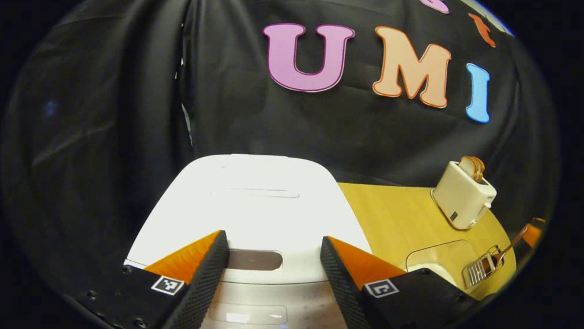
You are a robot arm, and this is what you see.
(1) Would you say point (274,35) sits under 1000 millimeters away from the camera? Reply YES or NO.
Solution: YES
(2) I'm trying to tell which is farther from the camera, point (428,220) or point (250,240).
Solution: Point (428,220) is more distant.
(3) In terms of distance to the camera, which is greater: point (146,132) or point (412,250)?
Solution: Point (146,132) is more distant.
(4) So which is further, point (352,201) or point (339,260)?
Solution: Point (352,201) lies farther out.
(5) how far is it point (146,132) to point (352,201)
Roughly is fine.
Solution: 695 millimeters
